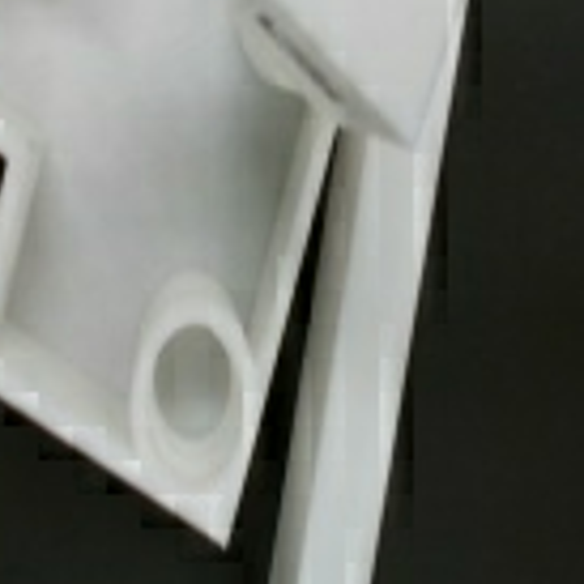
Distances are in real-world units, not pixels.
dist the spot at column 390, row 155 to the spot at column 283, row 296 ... 0.03 meters
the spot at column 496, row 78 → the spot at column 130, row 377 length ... 0.12 meters
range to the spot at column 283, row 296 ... 0.18 meters
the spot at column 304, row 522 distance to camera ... 0.18 meters
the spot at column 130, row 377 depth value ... 0.20 meters
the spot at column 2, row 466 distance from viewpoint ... 0.20 meters
